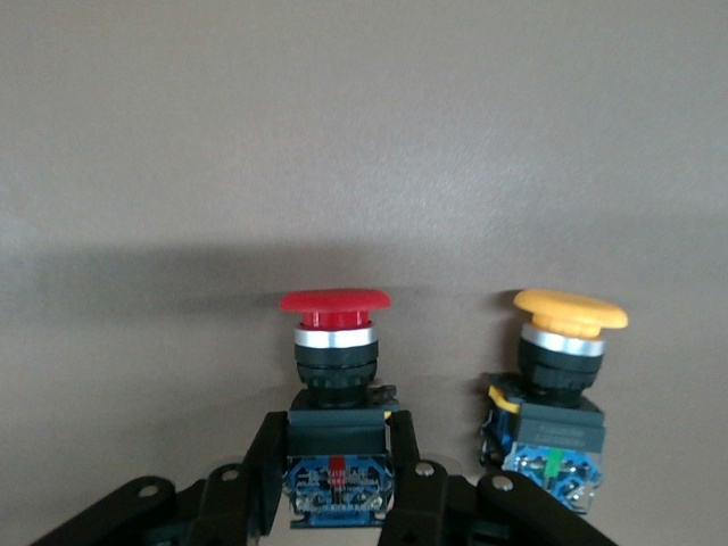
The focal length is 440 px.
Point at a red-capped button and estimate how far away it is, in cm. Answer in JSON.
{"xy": [339, 307], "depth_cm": 14.8}
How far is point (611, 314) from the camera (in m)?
0.153
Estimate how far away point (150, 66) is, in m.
0.164
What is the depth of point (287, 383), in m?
0.178
